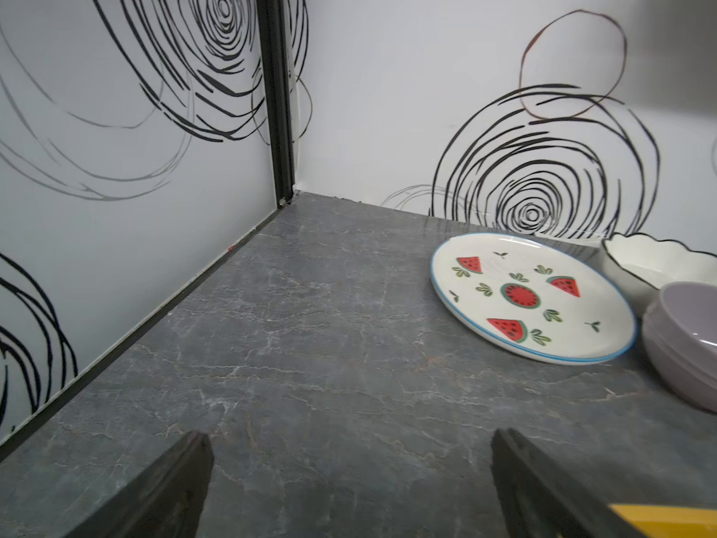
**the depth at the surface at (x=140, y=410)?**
about 22.1 centimetres

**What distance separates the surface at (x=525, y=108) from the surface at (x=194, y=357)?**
about 52.1 centimetres

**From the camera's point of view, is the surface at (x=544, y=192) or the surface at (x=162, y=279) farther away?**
the surface at (x=544, y=192)

